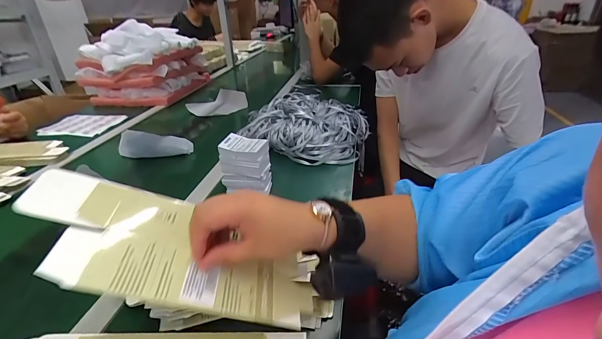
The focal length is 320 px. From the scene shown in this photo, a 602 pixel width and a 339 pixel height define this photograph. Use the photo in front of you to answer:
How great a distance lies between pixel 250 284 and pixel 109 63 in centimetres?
123.5

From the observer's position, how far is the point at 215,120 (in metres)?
1.200

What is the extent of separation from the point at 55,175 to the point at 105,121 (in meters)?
0.970

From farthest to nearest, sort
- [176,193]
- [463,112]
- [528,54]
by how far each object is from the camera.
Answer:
[176,193]
[463,112]
[528,54]

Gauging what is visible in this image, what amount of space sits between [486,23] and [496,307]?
70.2 centimetres

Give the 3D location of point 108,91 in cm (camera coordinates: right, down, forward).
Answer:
(-82.6, -33.7, 135.4)

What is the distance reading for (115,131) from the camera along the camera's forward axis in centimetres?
107.7

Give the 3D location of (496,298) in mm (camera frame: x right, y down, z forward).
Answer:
(123, 80, 197)

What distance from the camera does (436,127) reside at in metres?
0.911

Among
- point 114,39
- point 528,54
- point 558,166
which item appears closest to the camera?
point 558,166

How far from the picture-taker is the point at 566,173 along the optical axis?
21.5 centimetres

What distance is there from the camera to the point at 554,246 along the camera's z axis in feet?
0.594

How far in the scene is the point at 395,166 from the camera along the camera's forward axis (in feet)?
3.537

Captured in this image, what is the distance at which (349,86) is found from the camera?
1449mm

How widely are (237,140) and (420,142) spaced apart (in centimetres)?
62.1

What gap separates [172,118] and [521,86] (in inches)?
49.00

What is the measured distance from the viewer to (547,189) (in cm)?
21.7

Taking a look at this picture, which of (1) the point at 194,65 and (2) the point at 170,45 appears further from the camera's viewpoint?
(1) the point at 194,65

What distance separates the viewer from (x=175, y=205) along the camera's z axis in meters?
0.336

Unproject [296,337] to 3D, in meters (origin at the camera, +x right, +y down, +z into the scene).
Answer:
(-0.005, 0.169, 0.318)

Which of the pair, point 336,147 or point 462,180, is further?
point 336,147

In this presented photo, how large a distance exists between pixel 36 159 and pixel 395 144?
41.01 inches
